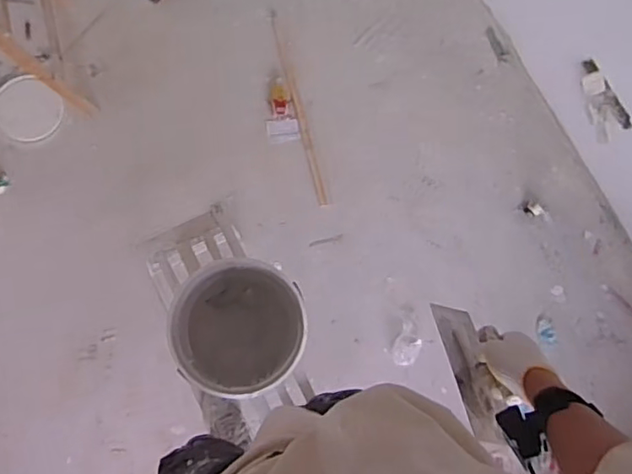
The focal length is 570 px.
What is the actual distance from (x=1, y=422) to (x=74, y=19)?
1.682m

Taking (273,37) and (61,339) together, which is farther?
(273,37)

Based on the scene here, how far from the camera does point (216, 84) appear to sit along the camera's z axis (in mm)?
2486

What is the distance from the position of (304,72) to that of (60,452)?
5.967ft

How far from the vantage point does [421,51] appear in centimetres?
253.7

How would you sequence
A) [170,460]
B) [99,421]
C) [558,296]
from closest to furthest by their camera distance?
[170,460]
[99,421]
[558,296]

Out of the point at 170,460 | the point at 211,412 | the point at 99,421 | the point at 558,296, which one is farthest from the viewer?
the point at 558,296

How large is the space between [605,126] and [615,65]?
0.244m

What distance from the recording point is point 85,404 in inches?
84.95

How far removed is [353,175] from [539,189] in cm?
80.2

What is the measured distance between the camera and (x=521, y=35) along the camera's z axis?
2.457 metres

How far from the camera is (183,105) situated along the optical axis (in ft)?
8.164

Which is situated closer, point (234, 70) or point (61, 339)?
point (61, 339)

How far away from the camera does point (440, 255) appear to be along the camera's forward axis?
2345mm

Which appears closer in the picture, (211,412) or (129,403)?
(211,412)

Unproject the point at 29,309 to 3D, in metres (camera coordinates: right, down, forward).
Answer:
(-1.142, 0.287, 2.249)

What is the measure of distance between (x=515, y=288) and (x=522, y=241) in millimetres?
199

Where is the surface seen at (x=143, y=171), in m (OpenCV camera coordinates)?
(-0.745, -0.282, 2.445)

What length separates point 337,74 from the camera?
2.522 meters

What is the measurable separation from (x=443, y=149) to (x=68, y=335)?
1.726m

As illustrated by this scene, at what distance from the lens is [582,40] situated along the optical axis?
217.9 cm

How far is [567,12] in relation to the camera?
7.221 ft

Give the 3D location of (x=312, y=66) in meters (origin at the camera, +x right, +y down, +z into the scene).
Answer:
(-0.016, -0.752, 2.519)
